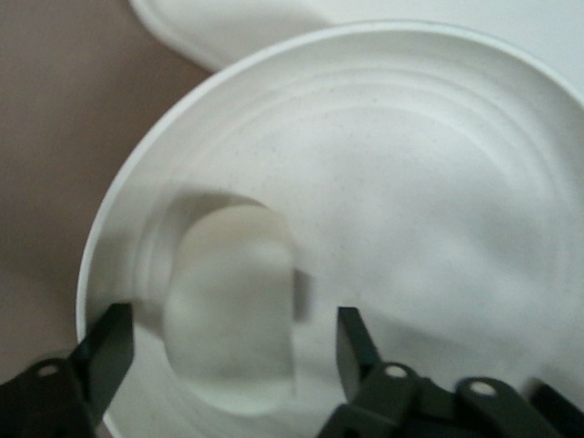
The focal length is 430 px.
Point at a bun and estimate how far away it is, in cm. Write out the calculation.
Position in the image: (235, 311)
Edge pixels: (227, 409), (230, 205)
Apparent span = √((230 - 227)² + (409 - 205)²) = 204 px
Actual span ≈ 6.9 cm
Distance from the camera = focal length · actual span / apparent span = 430 · 6.9 / 204 = 14.5 cm
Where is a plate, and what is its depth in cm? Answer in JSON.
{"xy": [434, 192], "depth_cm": 17.3}
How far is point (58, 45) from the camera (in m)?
0.16
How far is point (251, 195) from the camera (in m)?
0.17
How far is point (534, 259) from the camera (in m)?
0.17
